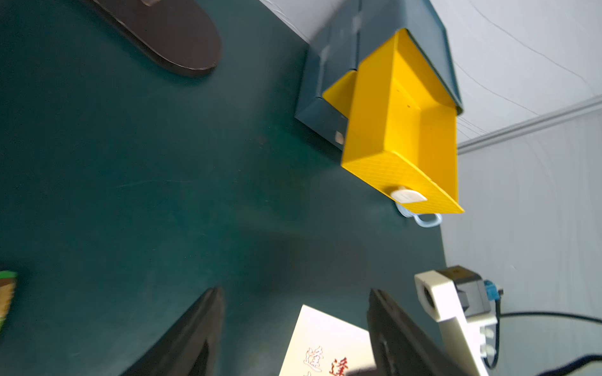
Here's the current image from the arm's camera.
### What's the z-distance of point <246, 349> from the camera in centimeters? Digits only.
27.0

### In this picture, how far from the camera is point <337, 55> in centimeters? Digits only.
36.1

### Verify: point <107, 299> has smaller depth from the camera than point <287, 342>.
yes

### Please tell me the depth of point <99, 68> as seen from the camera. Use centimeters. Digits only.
23.5

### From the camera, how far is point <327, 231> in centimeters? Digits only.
40.4

